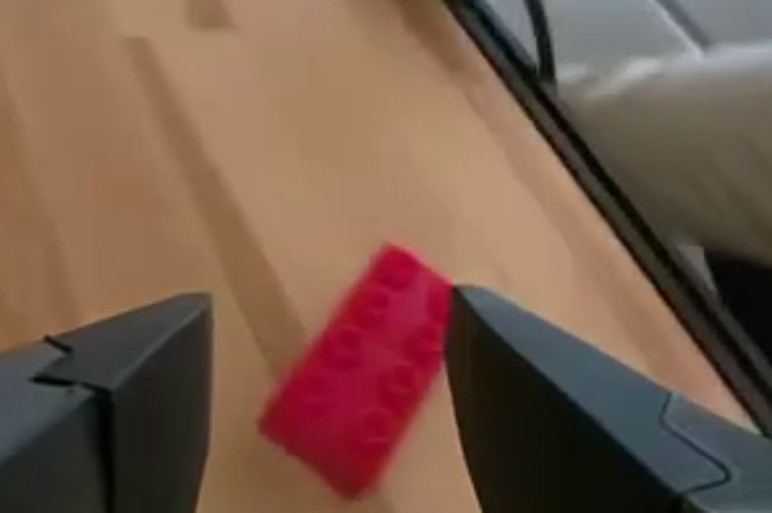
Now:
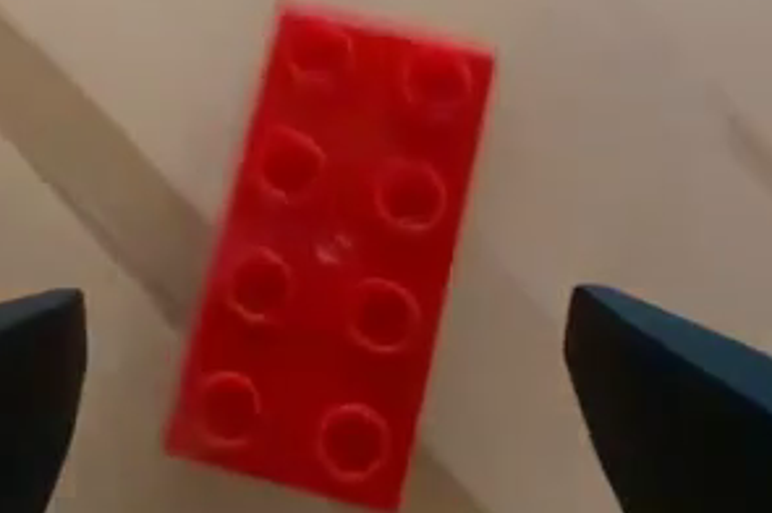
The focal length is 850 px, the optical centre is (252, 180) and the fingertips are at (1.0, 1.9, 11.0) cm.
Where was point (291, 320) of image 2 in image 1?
[338, 395]
